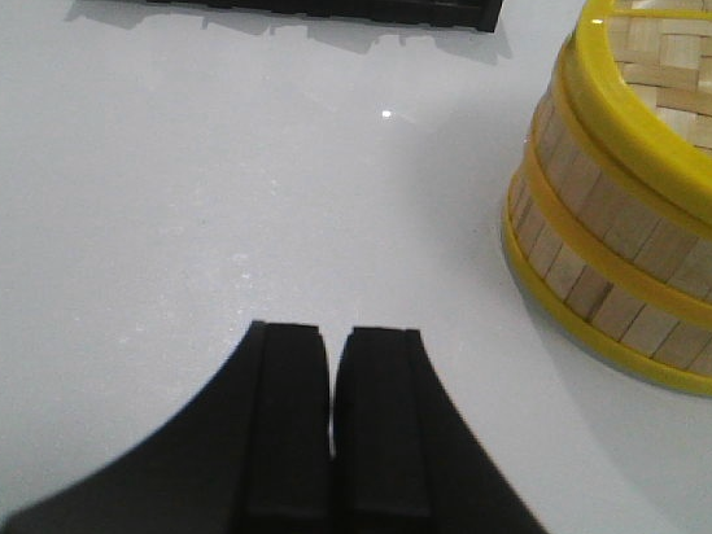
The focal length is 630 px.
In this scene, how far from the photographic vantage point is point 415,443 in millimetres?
87

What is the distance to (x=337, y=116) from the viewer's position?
0.505 meters

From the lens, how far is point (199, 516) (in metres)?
0.067

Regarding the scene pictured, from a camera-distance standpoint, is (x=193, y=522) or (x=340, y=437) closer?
(x=193, y=522)

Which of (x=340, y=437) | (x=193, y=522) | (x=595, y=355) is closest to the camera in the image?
(x=193, y=522)

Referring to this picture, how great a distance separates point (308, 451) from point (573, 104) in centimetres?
29.5

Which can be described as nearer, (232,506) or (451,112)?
(232,506)

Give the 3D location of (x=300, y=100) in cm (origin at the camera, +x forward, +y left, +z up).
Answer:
(51.2, 4.6, 13.6)

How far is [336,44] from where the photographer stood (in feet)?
1.875

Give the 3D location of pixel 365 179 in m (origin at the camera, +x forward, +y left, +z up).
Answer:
(0.458, -0.007, 0.064)

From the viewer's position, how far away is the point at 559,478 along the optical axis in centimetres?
33.1

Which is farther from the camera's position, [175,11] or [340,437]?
[175,11]

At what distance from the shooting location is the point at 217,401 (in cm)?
9.0

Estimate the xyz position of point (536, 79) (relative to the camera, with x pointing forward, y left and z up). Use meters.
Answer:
(0.567, -0.161, 0.167)

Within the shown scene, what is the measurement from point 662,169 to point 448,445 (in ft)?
0.795

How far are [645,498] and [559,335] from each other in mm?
97

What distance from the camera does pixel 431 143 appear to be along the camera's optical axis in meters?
0.494

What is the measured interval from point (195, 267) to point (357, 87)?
0.233 metres

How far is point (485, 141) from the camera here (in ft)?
1.648

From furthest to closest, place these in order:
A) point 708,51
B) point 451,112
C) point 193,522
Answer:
1. point 451,112
2. point 708,51
3. point 193,522

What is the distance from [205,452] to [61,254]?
0.345 metres

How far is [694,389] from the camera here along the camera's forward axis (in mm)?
366
